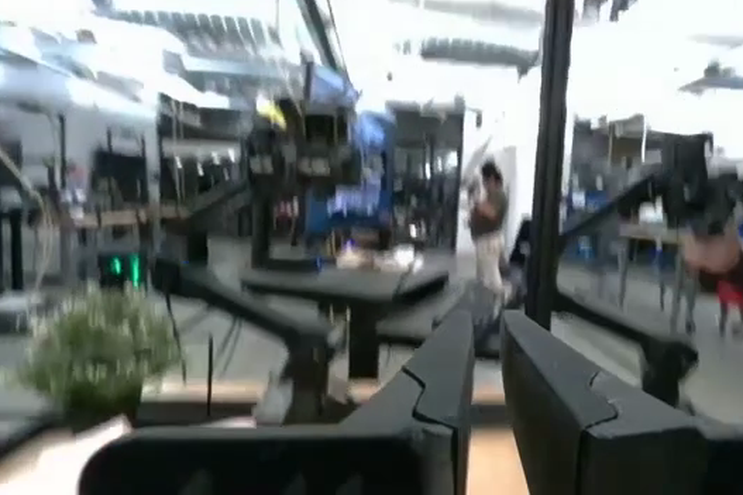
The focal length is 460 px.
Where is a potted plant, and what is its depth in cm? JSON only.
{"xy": [103, 349], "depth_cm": 55.7}
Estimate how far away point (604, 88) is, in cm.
480.9
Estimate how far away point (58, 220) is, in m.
3.90
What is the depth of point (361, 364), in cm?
108.7
